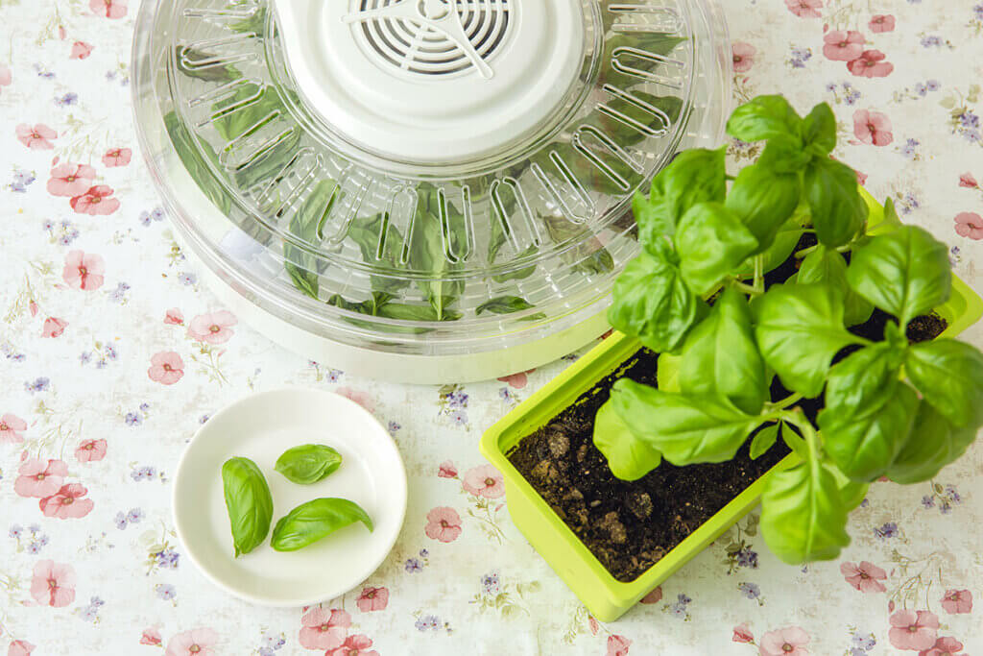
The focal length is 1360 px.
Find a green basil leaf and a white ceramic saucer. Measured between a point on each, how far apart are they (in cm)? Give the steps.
Green basil leaf: pixel (683, 422), depth ≈ 60.2 cm
White ceramic saucer: pixel (263, 447), depth ≈ 81.3 cm
Offset in the image plane ≈ 22.3 cm
Depth offset = 81.3 - 60.2 = 21.1 cm
Distance = √(offset in the image plane² + depth offset²) = √(22.3² + 21.1²) = 30.7 cm
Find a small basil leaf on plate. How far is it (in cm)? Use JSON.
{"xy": [317, 522], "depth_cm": 77.1}
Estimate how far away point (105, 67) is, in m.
0.924
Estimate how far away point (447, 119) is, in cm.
75.8
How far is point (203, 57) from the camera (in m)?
0.815
